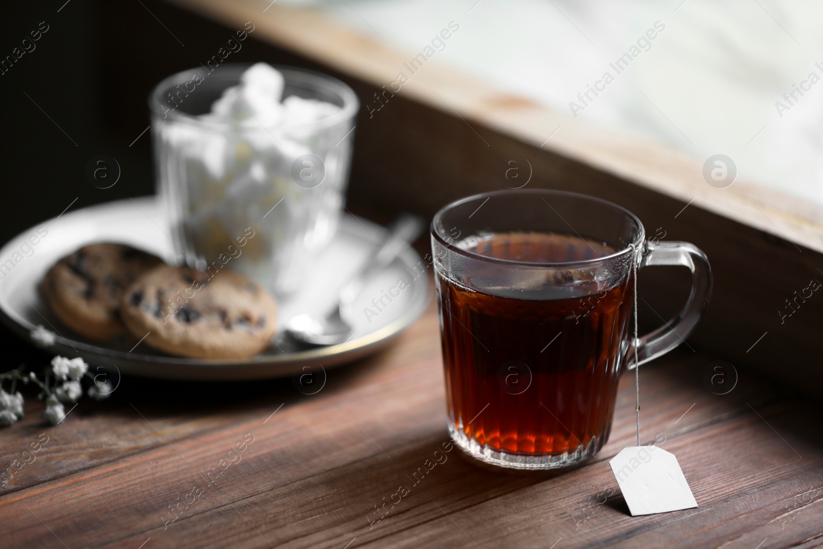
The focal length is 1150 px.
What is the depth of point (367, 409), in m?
0.445
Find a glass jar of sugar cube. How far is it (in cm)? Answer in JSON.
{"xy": [253, 166], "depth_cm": 49.0}
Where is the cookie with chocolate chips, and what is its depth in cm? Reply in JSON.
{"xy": [201, 313], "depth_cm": 46.4}
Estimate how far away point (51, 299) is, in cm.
47.1
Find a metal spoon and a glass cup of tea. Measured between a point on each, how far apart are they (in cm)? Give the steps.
Metal spoon: pixel (352, 289), depth ≈ 52.5 cm
Glass cup of tea: pixel (545, 320), depth ≈ 38.5 cm
Gap in the image plane ≈ 7.2 cm
Depth gap = 52.5 - 38.5 = 14.0 cm
Total distance = √(gap in the image plane² + depth gap²) = √(7.2² + 14.0²) = 15.7 cm
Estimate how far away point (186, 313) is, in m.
0.461
